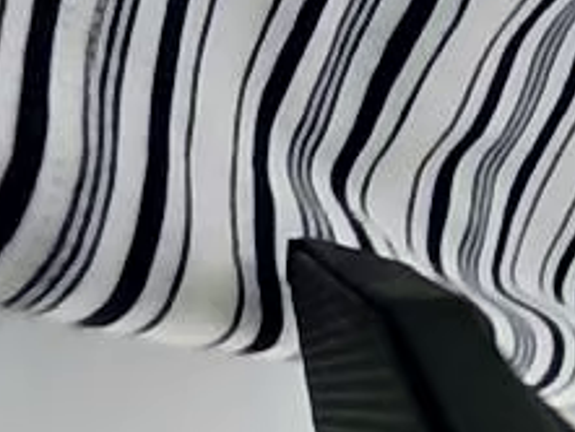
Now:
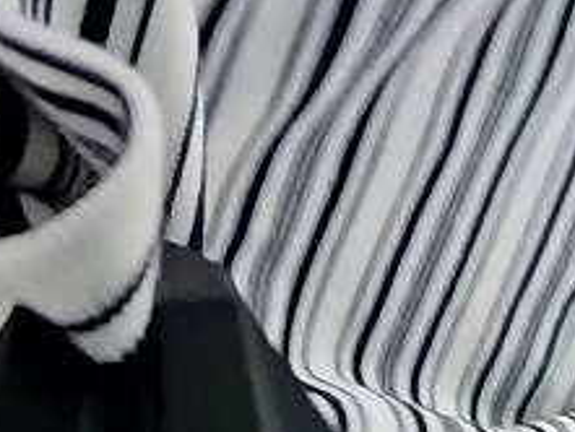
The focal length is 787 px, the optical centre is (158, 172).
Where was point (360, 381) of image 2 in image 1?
[560, 299]
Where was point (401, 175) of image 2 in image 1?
out of view
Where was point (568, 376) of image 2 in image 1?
out of view
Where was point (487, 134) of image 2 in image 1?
out of view
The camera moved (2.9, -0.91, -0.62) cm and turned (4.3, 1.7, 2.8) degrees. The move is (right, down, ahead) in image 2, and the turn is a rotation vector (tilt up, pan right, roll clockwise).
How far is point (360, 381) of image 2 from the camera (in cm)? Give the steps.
Match in image 1: (560, 299)
Lens distortion: small
Without the rotation = (560, 299) rotated by (-4.3, -1.7, -2.8) degrees = (543, 339)
Disparity in x = 543 - 360 = 183 px
Pixels from centre = 543 - 158 = 385 px
Depth = (focal length * move right - pixels from centre * move ahead) / disparity = (787 * 2.9 - 385 * (-0.62)) / 183 = (2282.3 - (-238.7)) / 183 = 2521 / 183 = 13.8 cm
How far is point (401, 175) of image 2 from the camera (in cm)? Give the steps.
Match in image 1: out of view, so can't triangulate
Estimated depth ~ 13.5 cm
